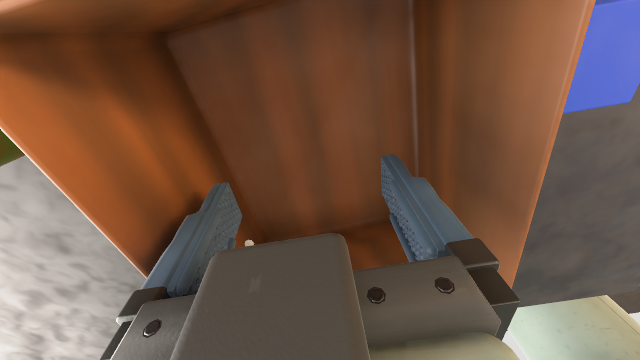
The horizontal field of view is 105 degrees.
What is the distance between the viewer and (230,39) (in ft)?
0.573

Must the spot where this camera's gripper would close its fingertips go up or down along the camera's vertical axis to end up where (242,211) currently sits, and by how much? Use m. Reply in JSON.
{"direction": "down", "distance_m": 0.025}

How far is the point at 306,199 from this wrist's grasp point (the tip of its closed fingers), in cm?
9.5

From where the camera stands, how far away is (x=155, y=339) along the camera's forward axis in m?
0.063

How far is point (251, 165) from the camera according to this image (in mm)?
228

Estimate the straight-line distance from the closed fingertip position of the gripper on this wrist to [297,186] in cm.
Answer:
8.6

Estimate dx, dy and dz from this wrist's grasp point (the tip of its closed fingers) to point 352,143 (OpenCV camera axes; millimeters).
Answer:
(37, -38, 64)

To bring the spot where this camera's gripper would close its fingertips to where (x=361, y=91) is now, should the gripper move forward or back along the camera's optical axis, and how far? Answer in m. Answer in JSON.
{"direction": "forward", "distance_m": 0.041}

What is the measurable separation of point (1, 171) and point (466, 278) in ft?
1.194

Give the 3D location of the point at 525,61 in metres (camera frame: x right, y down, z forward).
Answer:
(0.076, -0.044, 0.091)

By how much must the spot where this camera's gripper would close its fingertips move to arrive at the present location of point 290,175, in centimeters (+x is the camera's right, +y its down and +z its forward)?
(-2.0, -0.9, 7.8)

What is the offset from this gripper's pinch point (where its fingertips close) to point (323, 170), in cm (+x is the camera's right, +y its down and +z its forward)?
(1.1, -1.4, 7.7)

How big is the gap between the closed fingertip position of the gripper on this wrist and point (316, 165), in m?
0.076

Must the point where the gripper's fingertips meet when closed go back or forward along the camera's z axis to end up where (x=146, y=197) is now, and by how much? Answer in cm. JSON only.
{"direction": "back", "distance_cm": 3.4}

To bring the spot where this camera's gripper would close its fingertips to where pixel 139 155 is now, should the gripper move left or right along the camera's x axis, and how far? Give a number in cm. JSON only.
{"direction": "left", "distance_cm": 8.5}

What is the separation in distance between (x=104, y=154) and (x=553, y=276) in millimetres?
517

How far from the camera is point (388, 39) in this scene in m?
0.180

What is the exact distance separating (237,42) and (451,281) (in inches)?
7.57

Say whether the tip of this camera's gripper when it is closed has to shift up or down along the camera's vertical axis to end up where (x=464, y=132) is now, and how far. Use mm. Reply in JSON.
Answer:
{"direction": "up", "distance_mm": 33}

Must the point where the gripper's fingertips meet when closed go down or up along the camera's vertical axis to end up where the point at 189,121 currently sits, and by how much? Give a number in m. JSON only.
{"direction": "up", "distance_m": 0.048}
